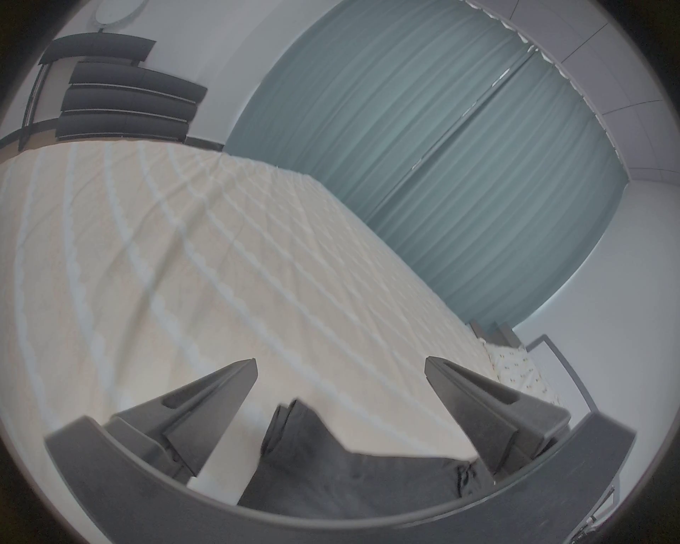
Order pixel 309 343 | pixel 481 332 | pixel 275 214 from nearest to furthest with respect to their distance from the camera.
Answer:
pixel 309 343 → pixel 275 214 → pixel 481 332

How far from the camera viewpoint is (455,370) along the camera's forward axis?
68 mm

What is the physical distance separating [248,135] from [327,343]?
6.857ft

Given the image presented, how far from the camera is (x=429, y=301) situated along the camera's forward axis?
0.817 meters

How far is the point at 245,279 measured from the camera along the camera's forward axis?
23.4cm

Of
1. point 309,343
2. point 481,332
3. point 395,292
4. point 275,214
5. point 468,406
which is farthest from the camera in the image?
point 481,332

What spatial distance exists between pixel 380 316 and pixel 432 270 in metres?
1.149

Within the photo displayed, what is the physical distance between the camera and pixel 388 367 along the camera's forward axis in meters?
0.298

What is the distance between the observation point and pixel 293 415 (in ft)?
0.449

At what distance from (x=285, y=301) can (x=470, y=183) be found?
57.47 inches

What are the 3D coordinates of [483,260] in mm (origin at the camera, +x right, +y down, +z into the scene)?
(1117, -92, 1198)

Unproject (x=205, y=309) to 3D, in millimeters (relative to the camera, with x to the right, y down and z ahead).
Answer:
(-143, 40, 168)

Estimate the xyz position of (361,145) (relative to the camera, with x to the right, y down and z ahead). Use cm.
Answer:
(16.7, -96.3, 122.4)

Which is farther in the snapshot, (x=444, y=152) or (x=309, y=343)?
(x=444, y=152)

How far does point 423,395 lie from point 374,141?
1.511 m

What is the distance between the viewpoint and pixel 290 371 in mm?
187

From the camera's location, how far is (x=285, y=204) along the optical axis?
1.624 feet

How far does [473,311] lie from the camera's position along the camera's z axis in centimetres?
136.1

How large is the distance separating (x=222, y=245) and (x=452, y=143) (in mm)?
1519

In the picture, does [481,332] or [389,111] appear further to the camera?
[481,332]

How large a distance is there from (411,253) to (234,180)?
127.4cm

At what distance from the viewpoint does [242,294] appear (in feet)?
0.700

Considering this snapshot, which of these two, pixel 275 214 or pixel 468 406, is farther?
pixel 275 214
